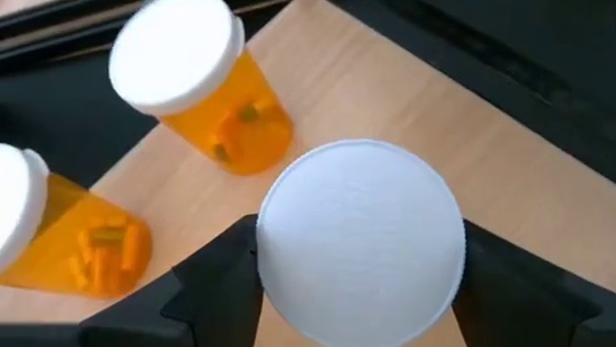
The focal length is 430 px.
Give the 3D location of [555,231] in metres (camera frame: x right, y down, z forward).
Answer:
(0.081, 0.019, 0.138)

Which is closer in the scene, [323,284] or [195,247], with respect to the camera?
[323,284]

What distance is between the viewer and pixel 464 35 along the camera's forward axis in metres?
0.14

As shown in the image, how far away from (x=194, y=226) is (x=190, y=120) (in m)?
0.06

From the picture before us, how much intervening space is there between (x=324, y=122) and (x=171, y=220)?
0.08 m

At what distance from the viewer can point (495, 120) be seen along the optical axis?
159mm

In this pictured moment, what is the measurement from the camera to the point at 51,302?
194mm

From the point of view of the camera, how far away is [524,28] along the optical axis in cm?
32.7

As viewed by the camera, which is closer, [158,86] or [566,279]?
[566,279]

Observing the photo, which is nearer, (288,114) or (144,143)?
(288,114)

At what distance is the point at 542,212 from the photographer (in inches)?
5.58

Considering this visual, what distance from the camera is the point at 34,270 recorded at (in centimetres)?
14.3

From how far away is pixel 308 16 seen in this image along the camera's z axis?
21.0 cm

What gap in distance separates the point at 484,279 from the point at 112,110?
0.43 meters

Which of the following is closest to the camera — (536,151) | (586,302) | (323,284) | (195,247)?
(586,302)

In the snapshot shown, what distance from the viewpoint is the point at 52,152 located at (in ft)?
1.45

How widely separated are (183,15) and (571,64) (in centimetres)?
28.6

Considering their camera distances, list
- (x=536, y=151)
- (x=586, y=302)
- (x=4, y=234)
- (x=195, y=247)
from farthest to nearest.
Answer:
(x=195, y=247) → (x=536, y=151) → (x=4, y=234) → (x=586, y=302)

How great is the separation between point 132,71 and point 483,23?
0.30m

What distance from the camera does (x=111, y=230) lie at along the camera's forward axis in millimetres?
171

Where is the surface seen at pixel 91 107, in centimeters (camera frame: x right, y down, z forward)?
(-22.4, -6.8, 44.9)

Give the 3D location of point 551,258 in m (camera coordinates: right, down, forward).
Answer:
(0.078, 0.027, 0.136)

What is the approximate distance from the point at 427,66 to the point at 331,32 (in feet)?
0.17
